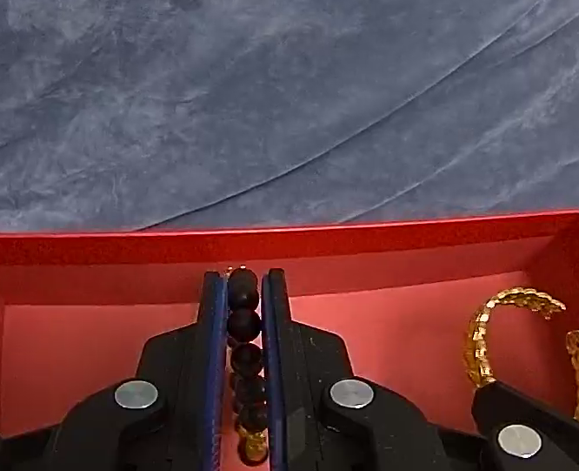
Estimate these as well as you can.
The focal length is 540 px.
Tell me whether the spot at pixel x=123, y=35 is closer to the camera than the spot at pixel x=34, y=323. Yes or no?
no
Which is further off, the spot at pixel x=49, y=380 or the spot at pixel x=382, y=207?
spot at pixel x=382, y=207
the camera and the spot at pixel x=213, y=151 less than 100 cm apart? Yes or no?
yes
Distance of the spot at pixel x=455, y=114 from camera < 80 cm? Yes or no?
yes
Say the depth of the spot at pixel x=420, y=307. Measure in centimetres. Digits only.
22.5
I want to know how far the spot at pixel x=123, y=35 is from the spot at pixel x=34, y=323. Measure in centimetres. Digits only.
41.0
